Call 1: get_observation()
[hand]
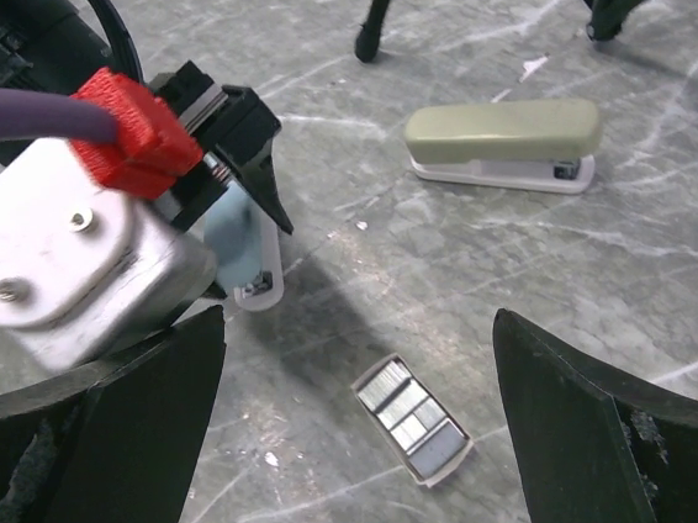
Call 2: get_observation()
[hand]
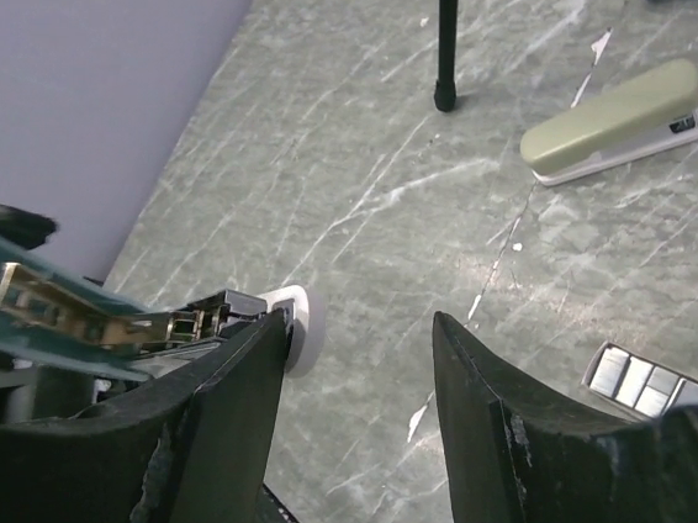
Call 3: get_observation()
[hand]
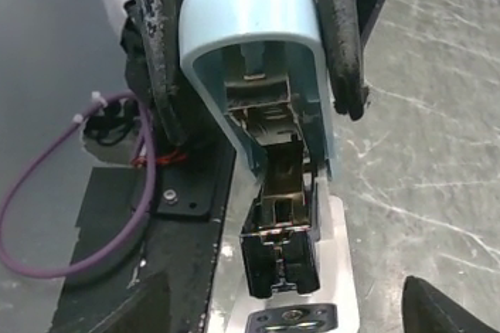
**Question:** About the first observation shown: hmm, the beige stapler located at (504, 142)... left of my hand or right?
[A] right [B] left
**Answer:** A

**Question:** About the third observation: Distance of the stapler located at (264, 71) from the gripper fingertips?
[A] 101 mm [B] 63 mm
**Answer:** B

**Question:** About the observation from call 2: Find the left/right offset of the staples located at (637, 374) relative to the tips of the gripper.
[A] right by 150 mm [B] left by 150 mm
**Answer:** A

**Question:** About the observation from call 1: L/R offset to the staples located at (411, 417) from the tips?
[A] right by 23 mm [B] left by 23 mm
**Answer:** A

